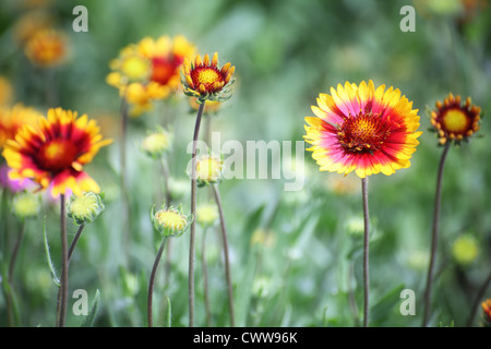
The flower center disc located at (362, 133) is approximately 2.9 centimetres in width.
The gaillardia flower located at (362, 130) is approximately 6.7 centimetres in width.
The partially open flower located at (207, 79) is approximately 3.0 centimetres in width.
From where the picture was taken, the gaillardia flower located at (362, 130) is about 40.8 centimetres away.
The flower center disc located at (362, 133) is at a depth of 40.8 centimetres.
